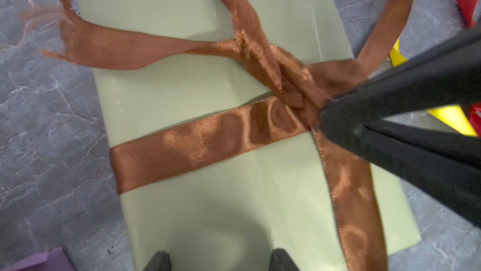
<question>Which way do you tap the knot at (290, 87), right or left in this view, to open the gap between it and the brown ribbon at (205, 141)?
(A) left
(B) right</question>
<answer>B</answer>
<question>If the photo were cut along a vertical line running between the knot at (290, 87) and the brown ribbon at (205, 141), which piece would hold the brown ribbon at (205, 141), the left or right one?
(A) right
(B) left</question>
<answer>B</answer>
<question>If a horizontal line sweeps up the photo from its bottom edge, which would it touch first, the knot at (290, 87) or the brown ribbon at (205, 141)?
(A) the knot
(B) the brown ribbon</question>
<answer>B</answer>
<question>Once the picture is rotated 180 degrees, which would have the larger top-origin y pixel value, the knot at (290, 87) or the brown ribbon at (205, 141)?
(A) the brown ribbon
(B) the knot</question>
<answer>B</answer>
